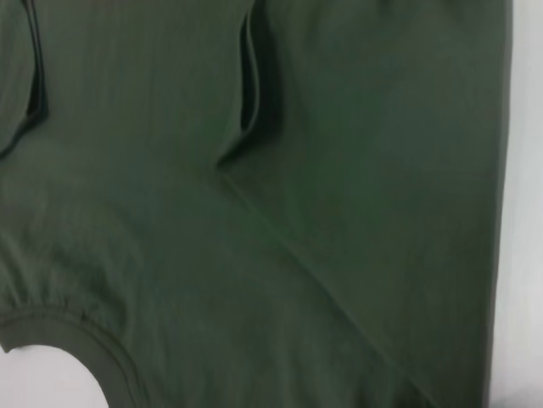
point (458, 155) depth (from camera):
20.0 cm
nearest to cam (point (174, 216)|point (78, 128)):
point (174, 216)
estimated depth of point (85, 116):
35.6 cm
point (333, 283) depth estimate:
22.6 cm
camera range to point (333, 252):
22.8 cm
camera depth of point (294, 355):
23.5 cm
